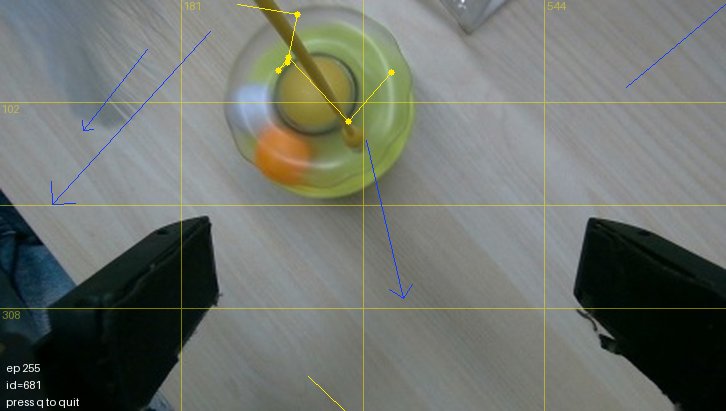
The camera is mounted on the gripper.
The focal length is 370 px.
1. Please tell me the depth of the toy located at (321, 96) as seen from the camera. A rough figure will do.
The camera is 159 mm from the toy located at (321, 96).
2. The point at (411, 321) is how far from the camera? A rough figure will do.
The point at (411, 321) sits about 206 mm away.
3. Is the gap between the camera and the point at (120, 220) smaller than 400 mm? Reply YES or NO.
YES
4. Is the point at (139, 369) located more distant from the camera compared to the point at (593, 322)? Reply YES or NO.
NO
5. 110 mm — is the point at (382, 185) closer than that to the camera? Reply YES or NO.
NO
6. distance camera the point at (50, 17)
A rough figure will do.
It's about 225 mm away.
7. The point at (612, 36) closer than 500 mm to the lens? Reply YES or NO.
YES
